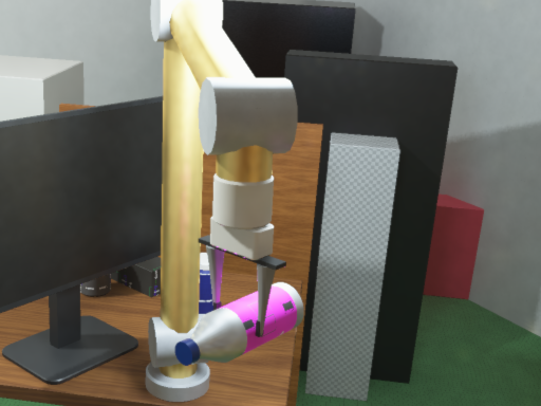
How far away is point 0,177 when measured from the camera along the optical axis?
4.071ft

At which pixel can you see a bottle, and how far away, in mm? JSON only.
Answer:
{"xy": [239, 327], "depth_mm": 948}

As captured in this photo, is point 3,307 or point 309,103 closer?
point 3,307

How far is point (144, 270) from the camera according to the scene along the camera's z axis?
1.704 m

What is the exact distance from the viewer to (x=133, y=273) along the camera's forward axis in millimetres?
1730

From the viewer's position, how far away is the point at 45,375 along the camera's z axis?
1355 millimetres

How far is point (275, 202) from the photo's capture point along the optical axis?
2183mm

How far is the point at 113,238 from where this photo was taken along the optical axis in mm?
1479

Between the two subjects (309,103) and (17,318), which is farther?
(309,103)

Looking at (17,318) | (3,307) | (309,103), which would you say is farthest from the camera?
(309,103)

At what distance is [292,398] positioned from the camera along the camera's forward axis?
2.371m

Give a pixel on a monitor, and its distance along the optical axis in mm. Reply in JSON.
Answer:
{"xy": [43, 223], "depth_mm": 1335}

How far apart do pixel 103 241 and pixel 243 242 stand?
0.604 m

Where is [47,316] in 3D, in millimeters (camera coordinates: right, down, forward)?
(-463, 235, 1587)

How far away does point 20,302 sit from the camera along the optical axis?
1.336 m

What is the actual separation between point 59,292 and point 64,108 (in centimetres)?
87.2

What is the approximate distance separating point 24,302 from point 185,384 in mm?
317

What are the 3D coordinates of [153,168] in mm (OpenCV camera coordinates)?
(-229, -67, 1521)

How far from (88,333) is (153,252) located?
0.686 ft
